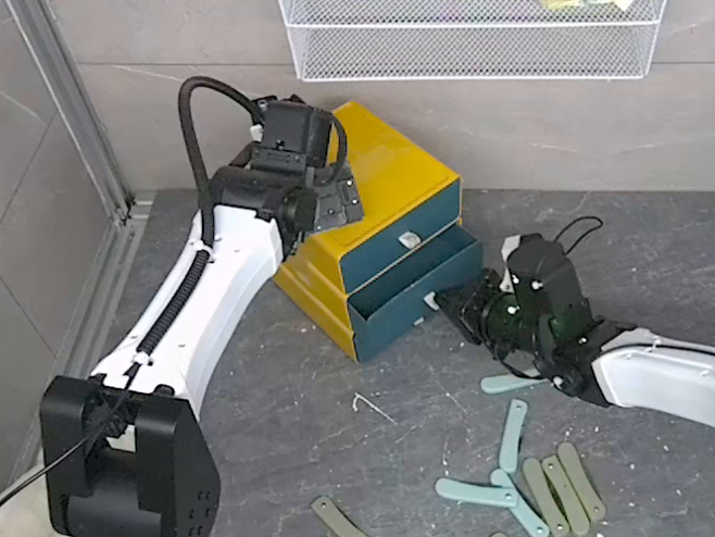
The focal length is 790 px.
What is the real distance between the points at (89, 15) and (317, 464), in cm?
65.0
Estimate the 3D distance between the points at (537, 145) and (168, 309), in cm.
76.3
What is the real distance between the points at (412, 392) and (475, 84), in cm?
43.5
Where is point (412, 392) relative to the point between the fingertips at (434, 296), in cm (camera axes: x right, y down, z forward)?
-2.9, 12.5, 4.5
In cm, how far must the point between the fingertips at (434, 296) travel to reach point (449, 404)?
14.5
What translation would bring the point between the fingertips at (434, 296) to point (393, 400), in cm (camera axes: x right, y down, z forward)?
-5.2, 13.4, 3.8
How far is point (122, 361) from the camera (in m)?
0.519
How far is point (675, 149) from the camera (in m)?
1.200
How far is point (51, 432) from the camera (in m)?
0.498
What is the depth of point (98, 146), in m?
1.167
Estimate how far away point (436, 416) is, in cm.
99.1
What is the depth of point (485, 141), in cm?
120.1
